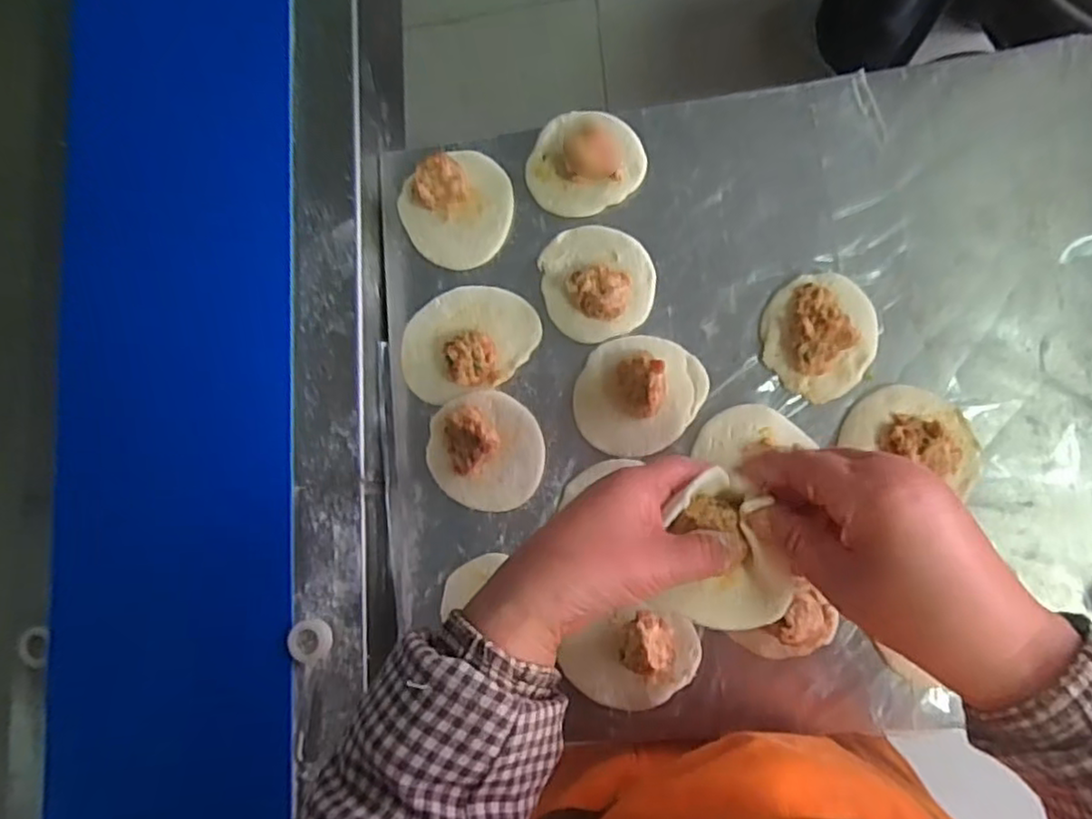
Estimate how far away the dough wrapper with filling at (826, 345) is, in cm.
48.3
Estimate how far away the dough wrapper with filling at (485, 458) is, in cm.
50.9
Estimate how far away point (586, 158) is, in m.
0.524
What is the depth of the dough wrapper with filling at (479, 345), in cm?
52.1
